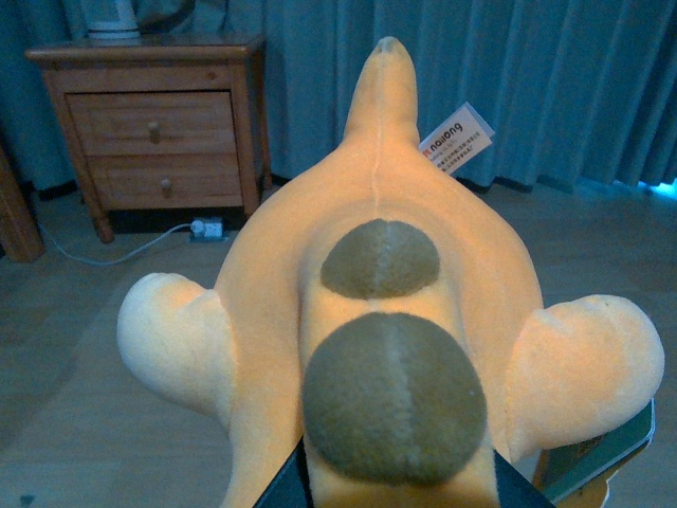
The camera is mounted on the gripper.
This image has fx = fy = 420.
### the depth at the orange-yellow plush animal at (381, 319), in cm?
Estimated at 6.7 cm.

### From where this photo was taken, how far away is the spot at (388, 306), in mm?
Somewhere near 69 mm.

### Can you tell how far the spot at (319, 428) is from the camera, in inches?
It's about 2.5 in away.

